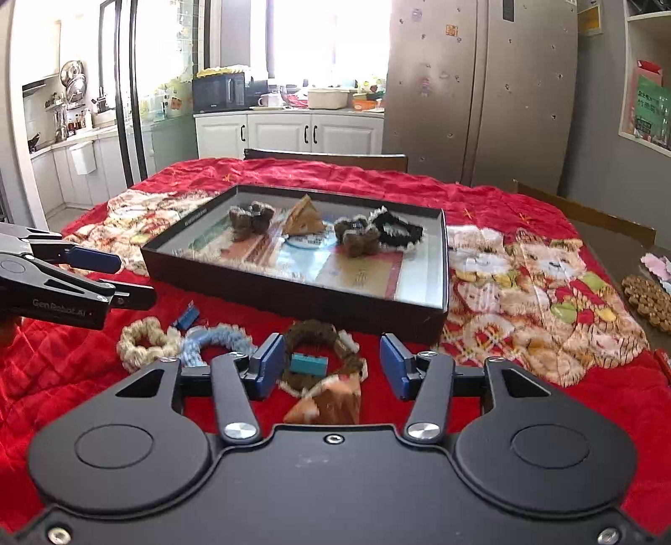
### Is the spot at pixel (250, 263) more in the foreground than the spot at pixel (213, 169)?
yes

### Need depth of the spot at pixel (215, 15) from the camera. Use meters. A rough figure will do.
1.73

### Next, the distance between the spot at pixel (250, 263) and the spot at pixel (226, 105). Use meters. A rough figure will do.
1.94

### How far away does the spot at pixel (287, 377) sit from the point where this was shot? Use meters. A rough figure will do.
0.21

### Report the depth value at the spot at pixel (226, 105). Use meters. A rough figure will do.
1.84

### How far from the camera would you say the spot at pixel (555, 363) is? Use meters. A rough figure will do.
0.22

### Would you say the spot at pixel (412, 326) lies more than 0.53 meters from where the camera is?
no

